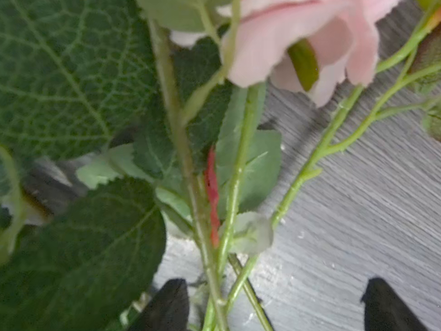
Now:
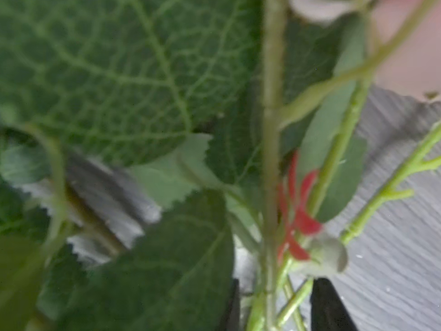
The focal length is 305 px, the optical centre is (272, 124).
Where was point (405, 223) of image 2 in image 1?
[335, 203]
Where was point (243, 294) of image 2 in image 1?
[199, 281]
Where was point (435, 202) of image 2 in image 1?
[357, 181]
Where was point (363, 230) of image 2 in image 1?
[295, 210]
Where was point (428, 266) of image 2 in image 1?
[365, 239]
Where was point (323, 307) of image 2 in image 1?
on the gripper
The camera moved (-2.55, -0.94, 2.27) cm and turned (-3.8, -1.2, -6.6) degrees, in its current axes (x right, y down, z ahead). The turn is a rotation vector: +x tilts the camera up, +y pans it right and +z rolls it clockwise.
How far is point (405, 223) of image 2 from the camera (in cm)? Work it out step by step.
Same point in image 1: (335, 203)
Lens distortion: small, but non-square pixels can throw off triangulation
Estimated depth ≈ 12.7 cm
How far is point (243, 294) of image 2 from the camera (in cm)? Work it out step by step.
Same point in image 1: (199, 281)
Lens distortion: small, but non-square pixels can throw off triangulation
Estimated depth ≈ 12.0 cm
